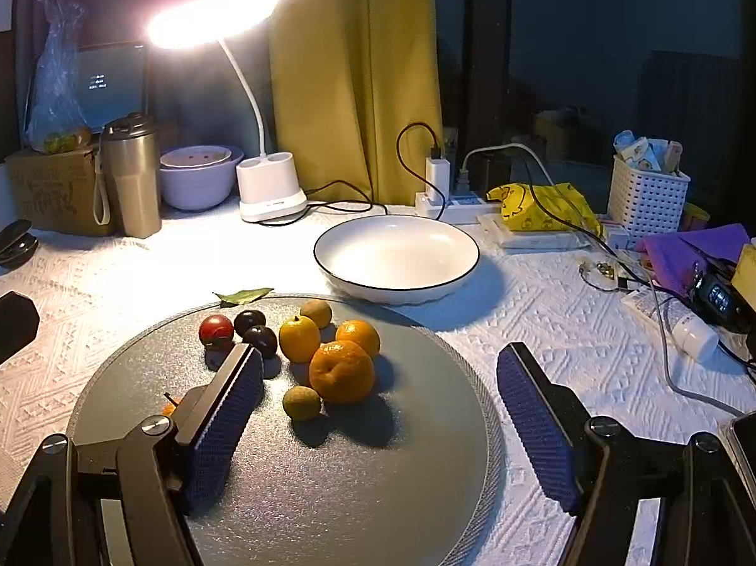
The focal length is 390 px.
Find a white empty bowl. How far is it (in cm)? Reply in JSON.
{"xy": [396, 258], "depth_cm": 44.3}
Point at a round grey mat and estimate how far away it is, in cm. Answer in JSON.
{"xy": [385, 511], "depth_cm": 17.9}
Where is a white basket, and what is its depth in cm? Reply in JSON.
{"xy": [647, 191], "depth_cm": 42.2}
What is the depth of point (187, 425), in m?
0.073
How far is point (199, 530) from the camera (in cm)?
15.5
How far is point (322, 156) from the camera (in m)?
0.598
